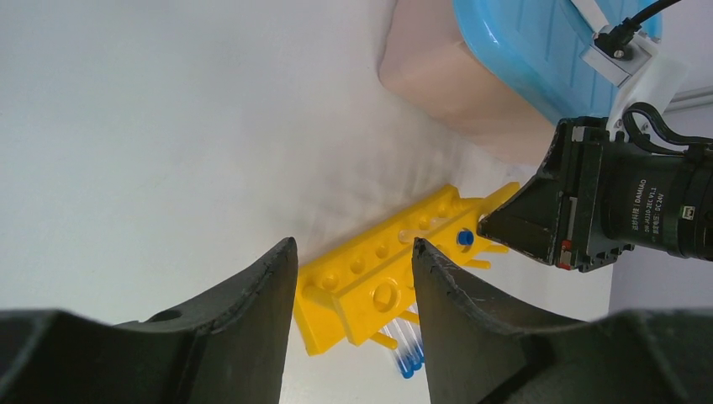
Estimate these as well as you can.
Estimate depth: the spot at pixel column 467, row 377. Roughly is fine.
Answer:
7cm
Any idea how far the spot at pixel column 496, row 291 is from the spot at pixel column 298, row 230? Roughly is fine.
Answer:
24cm
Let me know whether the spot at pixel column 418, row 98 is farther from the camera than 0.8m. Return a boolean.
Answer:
False
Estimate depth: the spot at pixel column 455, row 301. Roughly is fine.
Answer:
8cm
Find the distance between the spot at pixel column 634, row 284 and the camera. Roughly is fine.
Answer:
72cm
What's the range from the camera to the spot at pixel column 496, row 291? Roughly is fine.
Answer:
9cm
